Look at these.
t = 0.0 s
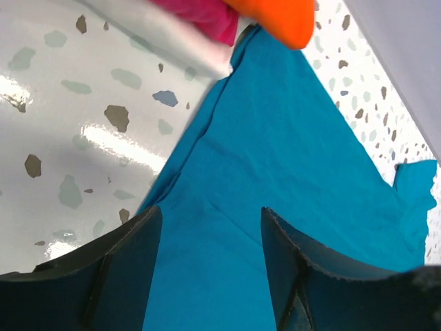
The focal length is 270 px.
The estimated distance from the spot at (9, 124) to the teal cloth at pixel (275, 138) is 21.1cm.
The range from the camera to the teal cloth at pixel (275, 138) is 27.0cm.
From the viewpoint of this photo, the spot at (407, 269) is 52.1cm away.
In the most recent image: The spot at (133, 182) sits 19.6cm from the camera.
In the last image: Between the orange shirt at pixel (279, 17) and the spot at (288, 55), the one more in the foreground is the orange shirt at pixel (279, 17).
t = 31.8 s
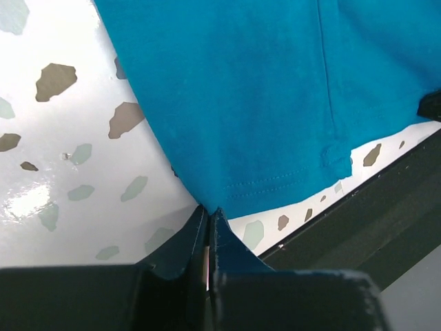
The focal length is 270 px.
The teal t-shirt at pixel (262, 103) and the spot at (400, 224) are 17.0cm apart.
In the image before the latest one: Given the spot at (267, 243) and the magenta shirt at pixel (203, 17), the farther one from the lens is the magenta shirt at pixel (203, 17).
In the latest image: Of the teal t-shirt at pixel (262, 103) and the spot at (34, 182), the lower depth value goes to the spot at (34, 182).
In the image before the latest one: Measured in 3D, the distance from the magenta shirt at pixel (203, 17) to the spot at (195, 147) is 9.5cm.
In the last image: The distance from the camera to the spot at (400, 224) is 22.1cm.
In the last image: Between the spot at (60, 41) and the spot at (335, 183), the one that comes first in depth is the spot at (60, 41).
